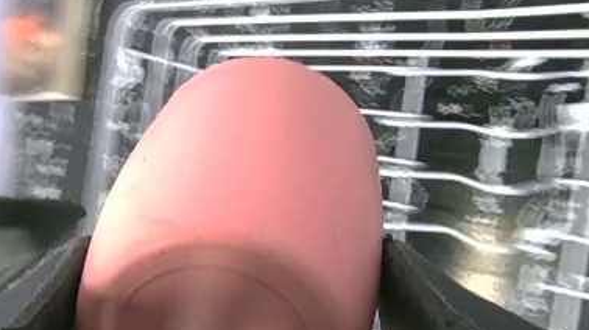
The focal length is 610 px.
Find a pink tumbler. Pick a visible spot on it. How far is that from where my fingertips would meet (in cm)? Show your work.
Where the fingertips would meet: pixel (242, 251), depth ≈ 14.9 cm
Pink tumbler: pixel (228, 298), depth ≈ 10.5 cm
Ahead = object depth − fingertip depth = 10.5 − 14.9 = -4.4 cm
Right of the fingertips ≈ -0.2 cm
Down from the fingertips ≈ 0.2 cm
Straight-line distance = √(ahead² + right² + down²) = √((-4.4)² + (-0.2)² + 0.2²) = 4.4 cm
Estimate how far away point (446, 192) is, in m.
0.408
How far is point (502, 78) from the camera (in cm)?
38.9
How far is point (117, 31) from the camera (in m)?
0.674
